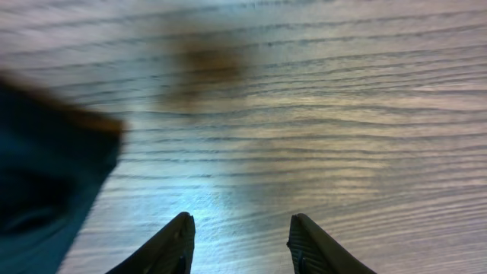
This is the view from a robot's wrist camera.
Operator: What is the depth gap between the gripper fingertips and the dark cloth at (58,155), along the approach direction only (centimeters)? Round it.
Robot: roughly 3 cm
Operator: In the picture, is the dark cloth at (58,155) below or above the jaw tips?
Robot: above
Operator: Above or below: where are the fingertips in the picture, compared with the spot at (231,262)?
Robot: above
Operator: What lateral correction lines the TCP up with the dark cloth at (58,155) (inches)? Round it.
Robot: left 4 in
